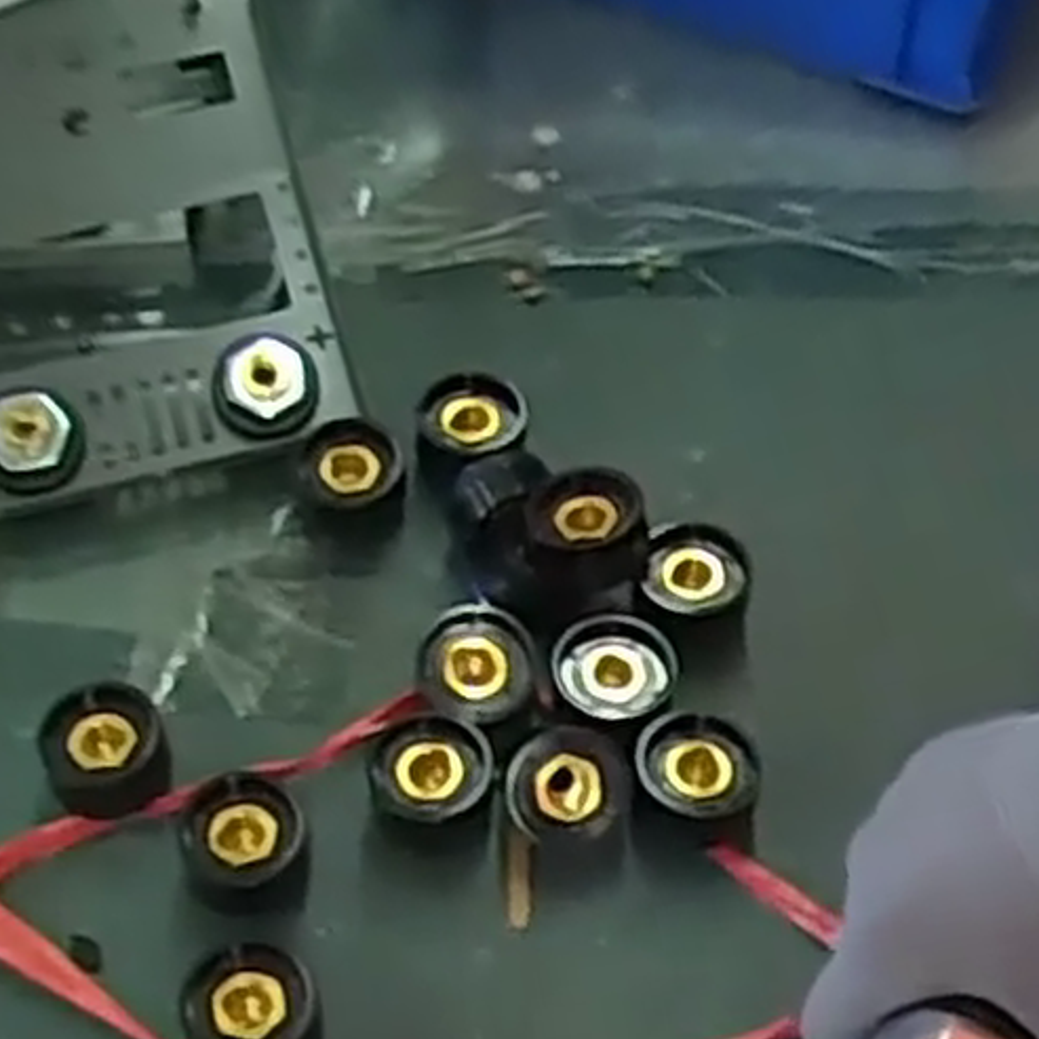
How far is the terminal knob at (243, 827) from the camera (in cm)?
51.0
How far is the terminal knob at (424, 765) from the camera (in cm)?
52.0
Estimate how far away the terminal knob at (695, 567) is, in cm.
55.6
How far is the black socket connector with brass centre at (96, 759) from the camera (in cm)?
52.6
